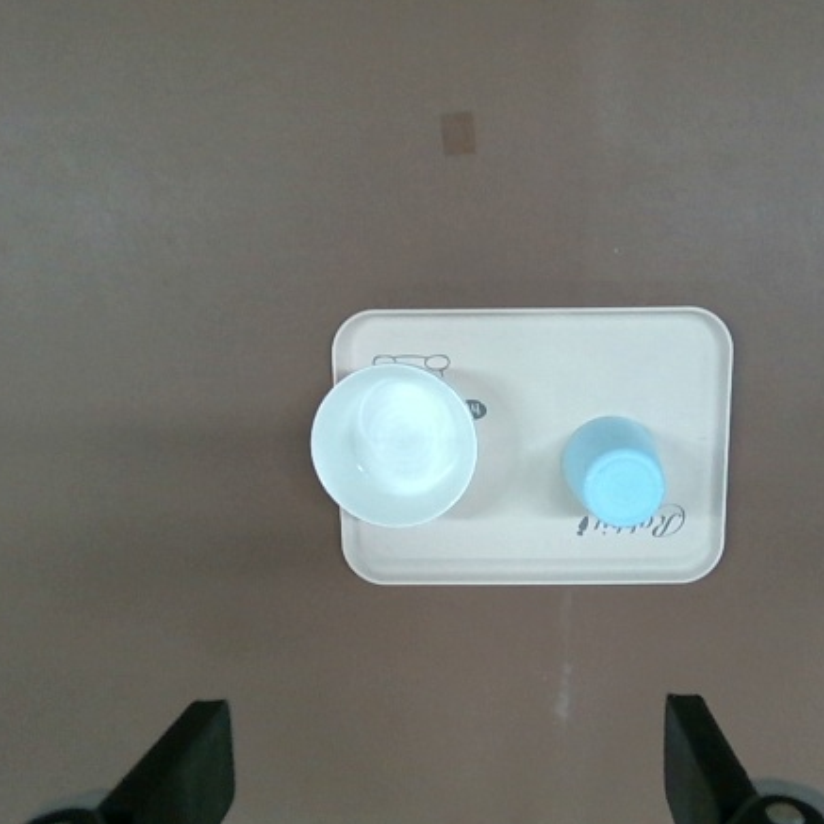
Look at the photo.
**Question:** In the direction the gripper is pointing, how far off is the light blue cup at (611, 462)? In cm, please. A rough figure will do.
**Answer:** 33cm along the approach axis.

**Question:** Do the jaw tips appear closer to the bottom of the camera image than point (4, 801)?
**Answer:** No.

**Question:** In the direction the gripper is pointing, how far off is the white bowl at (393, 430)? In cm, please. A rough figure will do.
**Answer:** 40cm along the approach axis.

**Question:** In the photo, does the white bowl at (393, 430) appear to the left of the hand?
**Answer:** Yes

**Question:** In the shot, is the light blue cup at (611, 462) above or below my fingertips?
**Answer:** In the shot, the light blue cup at (611, 462) is above the fingertips.

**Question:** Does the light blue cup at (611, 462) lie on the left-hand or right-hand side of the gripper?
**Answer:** Right, as far as I can tell.

